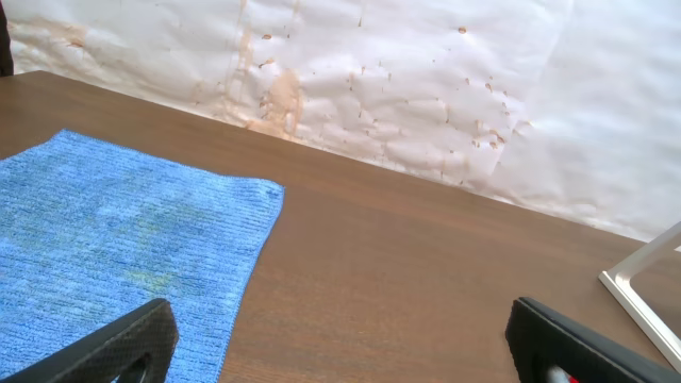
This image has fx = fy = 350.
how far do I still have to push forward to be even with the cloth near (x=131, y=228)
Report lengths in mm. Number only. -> 197
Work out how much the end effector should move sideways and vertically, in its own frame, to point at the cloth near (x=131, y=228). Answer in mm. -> left 208; down 105
